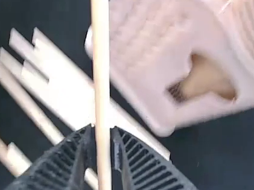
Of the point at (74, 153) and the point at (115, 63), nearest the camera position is the point at (74, 153).
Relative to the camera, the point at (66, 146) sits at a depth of 4.4 inches.
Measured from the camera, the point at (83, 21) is 12.1 inches away.
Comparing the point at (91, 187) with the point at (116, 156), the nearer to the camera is the point at (116, 156).
